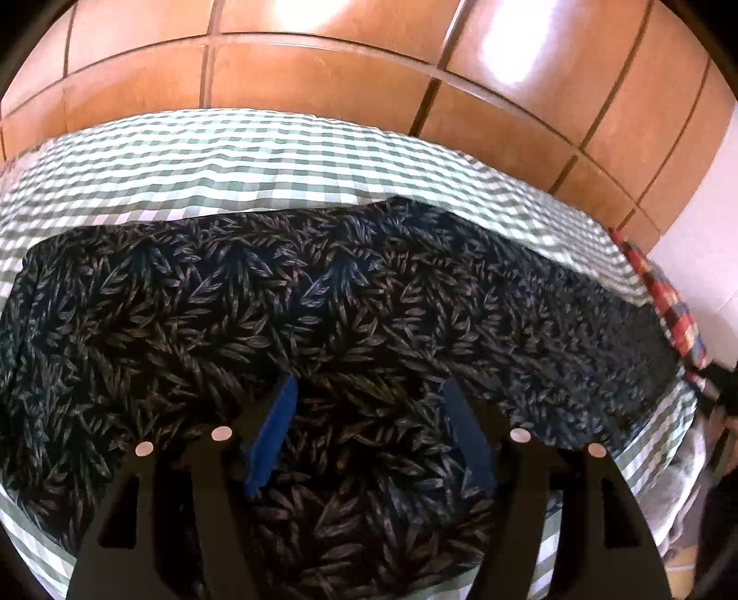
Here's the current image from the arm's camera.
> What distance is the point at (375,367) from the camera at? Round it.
0.14 metres
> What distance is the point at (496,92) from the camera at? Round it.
0.38 metres
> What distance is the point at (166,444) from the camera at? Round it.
0.08 metres
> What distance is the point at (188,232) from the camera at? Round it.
0.15 metres
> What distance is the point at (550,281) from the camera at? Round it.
0.25 metres
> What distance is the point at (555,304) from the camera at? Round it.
0.23 metres
